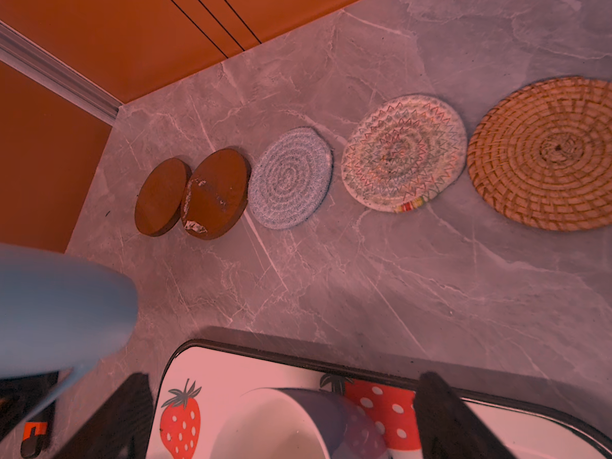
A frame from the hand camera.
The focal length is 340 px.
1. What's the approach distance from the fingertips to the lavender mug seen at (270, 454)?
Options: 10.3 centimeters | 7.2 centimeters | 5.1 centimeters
7.2 centimeters
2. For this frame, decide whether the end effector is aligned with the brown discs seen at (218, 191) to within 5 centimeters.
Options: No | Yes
No
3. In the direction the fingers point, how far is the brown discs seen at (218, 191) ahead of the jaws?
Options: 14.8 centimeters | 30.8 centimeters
30.8 centimeters
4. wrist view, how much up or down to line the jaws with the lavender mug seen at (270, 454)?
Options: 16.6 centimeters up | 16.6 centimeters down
16.6 centimeters down
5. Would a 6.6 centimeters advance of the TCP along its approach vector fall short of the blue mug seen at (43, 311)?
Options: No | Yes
Yes
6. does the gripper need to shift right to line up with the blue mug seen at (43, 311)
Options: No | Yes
No
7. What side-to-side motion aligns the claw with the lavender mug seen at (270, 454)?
1.0 centimeters to the left
